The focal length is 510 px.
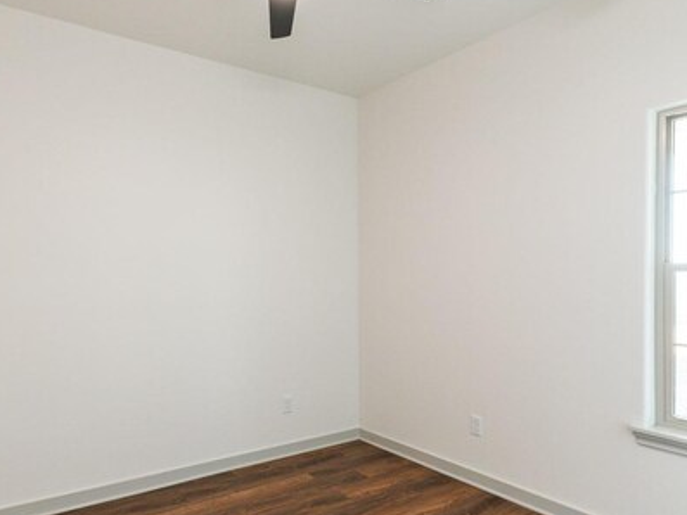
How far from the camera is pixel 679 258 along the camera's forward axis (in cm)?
245

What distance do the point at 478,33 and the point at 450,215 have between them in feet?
3.51

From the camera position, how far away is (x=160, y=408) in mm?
3067

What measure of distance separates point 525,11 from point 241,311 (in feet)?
8.01

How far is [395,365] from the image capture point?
12.3 feet

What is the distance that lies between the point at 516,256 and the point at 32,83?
2826 millimetres

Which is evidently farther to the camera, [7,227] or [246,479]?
[246,479]

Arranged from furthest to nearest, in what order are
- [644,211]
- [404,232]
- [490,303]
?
[404,232] > [490,303] > [644,211]

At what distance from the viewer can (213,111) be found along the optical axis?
3.37 m

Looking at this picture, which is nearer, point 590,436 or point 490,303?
point 590,436

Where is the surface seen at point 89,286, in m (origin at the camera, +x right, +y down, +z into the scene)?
(-1.46, 0.17, 2.84)

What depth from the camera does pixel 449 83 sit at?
3.42 m

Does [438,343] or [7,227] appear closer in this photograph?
[7,227]

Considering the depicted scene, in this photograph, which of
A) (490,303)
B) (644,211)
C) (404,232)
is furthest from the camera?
(404,232)

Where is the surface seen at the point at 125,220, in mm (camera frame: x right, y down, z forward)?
(-1305, -217, 2992)

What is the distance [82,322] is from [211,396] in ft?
3.13

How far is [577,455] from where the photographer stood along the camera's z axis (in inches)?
106

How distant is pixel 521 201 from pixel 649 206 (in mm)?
660

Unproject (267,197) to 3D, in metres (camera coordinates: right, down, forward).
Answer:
(-0.55, -0.41, 3.61)

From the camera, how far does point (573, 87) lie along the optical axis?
2765 mm

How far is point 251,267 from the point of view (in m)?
3.52

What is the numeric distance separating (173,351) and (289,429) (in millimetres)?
1075

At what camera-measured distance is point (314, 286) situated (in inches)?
151
